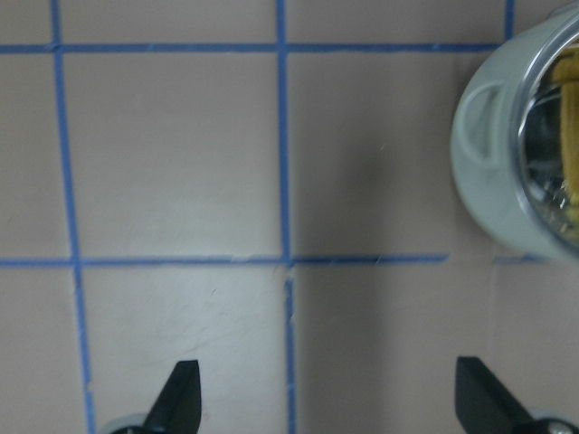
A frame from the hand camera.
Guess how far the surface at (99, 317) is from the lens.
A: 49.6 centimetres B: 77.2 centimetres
A
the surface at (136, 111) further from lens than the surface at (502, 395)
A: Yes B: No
A
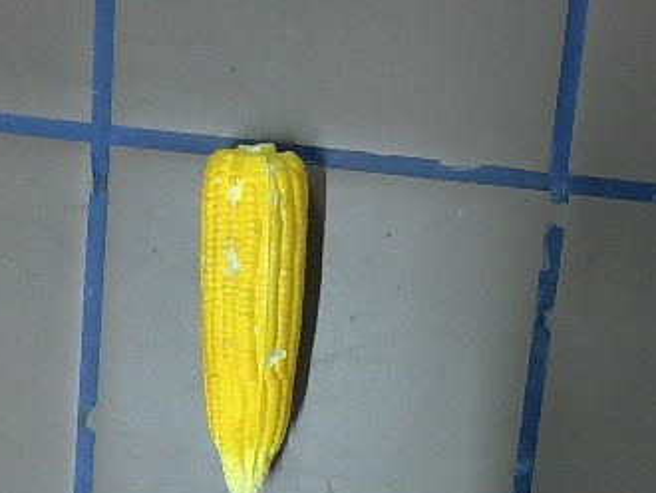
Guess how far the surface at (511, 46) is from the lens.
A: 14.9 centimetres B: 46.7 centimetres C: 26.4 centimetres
B
